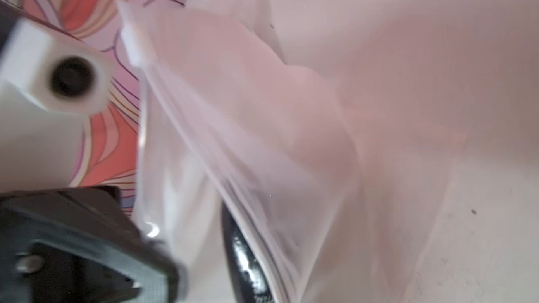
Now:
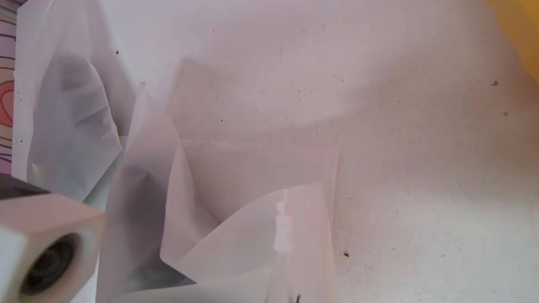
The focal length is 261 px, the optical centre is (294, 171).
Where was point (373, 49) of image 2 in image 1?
[520, 54]
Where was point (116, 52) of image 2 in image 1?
[271, 26]
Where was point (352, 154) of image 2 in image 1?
[476, 137]
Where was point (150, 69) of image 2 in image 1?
[299, 43]
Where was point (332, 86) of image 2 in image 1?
[470, 79]
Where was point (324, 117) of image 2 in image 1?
[457, 103]
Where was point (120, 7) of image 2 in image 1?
out of view
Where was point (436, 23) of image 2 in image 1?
out of view
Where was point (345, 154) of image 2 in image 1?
[470, 136]
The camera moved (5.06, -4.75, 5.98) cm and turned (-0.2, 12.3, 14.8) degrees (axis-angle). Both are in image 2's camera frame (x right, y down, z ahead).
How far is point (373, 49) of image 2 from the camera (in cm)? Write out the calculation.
Same point in image 1: (520, 54)
Lens distortion: small, but non-square pixels can throw off triangulation
Depth by eye: about 17.8 cm
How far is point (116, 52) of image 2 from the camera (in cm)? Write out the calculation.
Same point in image 1: (271, 26)
Lens distortion: small, but non-square pixels can throw off triangulation
Depth by eye: about 32.9 cm
